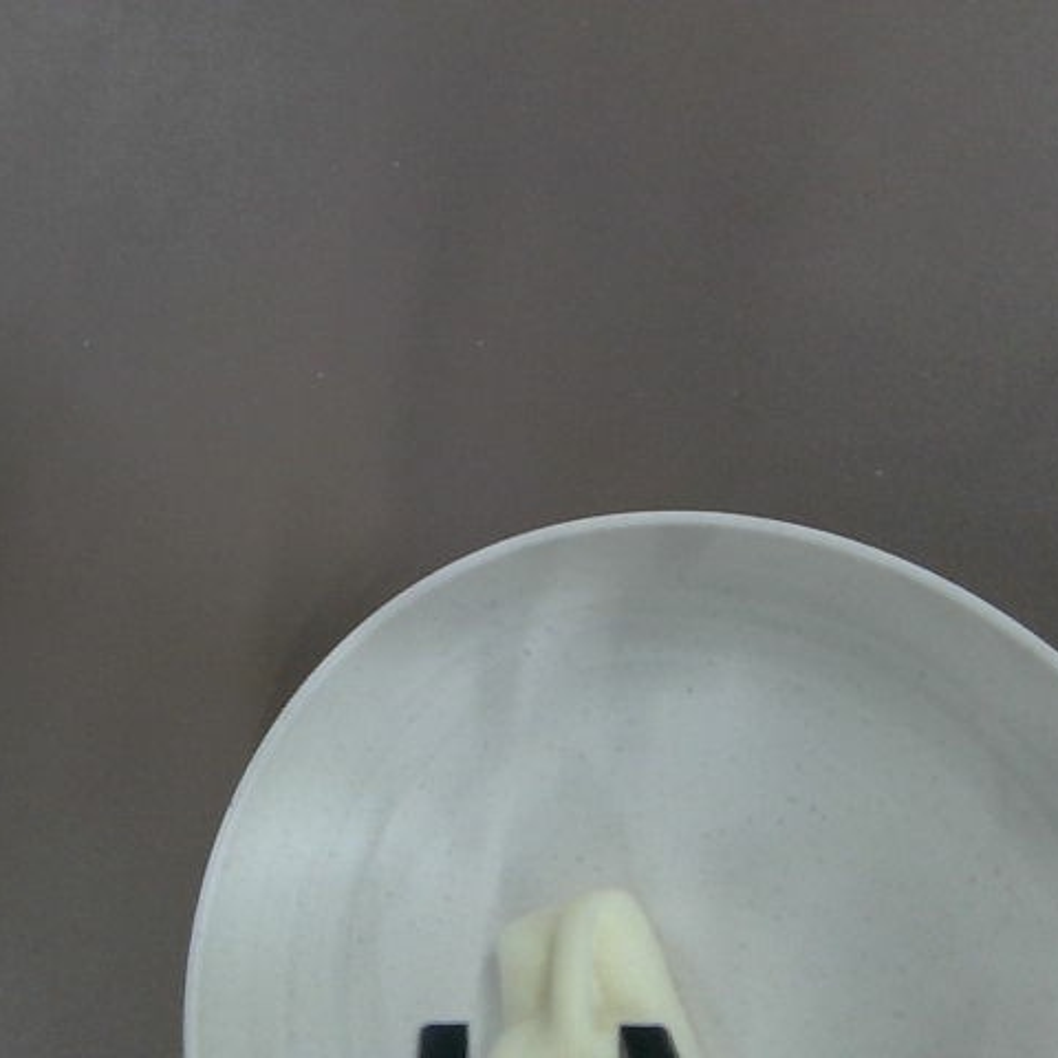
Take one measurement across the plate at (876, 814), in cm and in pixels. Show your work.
Physical size ≈ 9.3 cm
Edges: (671, 512), (671, 964)
Apparent size = 964 − 512 = 452 px
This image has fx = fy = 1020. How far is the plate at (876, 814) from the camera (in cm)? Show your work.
Depth = focal length × physical size / apparent size = 1020 × 9.3 / 452 = 21.0 cm
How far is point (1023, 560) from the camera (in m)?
0.203
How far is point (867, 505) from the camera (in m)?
0.215
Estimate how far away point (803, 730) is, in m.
0.205
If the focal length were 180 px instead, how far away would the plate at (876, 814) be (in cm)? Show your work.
Depth = focal length × physical size / apparent size = 180 × 9.3 / 452 = 3.7 cm
